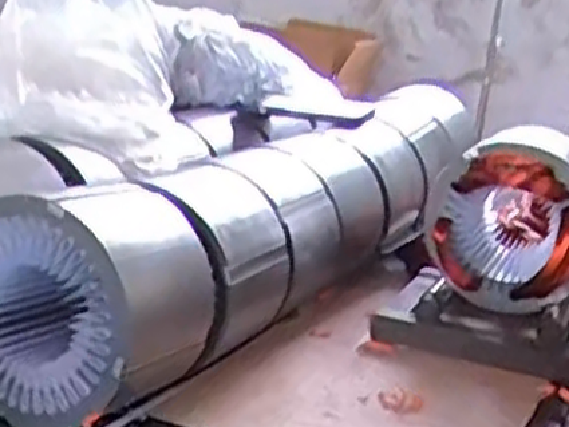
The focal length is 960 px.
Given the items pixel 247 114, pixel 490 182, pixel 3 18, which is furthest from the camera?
pixel 247 114

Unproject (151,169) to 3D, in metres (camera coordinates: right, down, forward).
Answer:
(-0.127, -0.042, 0.923)

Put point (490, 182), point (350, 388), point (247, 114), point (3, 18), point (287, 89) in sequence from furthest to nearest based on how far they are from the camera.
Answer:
1. point (287, 89)
2. point (247, 114)
3. point (3, 18)
4. point (490, 182)
5. point (350, 388)

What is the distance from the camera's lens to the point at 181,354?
2.335 feet

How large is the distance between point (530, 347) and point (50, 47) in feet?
1.787

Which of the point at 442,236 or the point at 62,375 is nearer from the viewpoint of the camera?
the point at 62,375

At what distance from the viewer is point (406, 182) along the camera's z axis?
1.099 m

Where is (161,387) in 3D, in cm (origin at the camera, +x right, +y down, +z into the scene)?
(-9.3, 13.2, 72.7)

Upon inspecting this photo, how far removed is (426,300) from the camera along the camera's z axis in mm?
890

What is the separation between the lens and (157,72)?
1.042 m

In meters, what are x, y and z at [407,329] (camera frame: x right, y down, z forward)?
(0.114, 0.108, 0.878)

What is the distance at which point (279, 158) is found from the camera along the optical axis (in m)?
0.955

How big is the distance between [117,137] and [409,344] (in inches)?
13.15

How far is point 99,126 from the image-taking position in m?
0.906

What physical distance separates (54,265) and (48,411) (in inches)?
3.97

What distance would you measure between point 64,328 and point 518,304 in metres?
0.464

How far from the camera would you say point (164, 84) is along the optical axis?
3.400ft

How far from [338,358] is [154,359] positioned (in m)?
0.193

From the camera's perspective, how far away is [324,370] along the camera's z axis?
0.804 m

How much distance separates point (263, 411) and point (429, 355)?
208 mm

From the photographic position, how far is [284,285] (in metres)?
0.810

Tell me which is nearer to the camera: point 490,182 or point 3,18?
point 490,182

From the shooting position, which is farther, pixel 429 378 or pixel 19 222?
pixel 429 378
